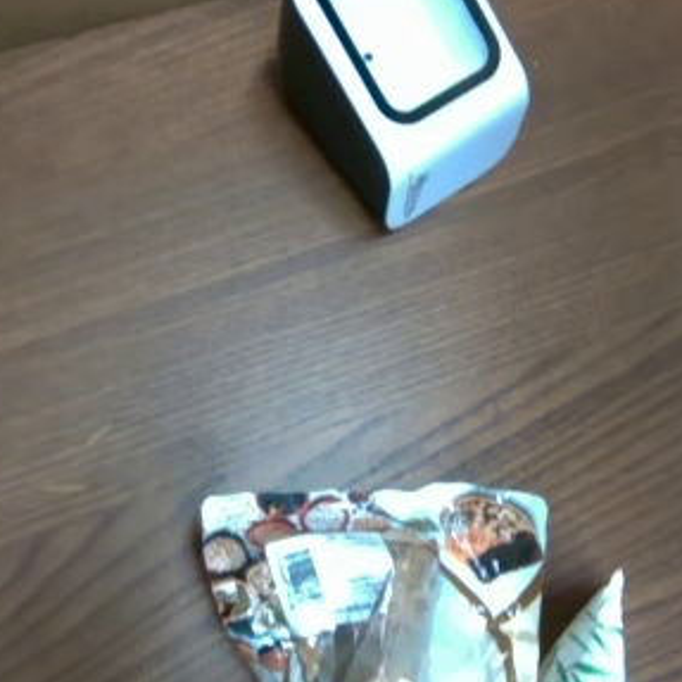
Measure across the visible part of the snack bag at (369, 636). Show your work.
Physical size ~ 16.0 cm
Opposite edges: (232, 639), (610, 633)
Apparent size = sqrt((610 - 232)**2 + (639 - 633)**2) = 378 px
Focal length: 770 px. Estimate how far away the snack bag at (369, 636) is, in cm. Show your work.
Distance = focal length * physical size / apparent size = 770 * 16.0 / 378 = 32.6 cm
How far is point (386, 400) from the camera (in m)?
0.38
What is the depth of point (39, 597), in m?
0.34
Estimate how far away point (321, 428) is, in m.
0.37
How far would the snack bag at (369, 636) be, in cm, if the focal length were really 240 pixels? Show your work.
Distance = focal length * physical size / apparent size = 240 * 16.0 / 378 = 10.2 cm
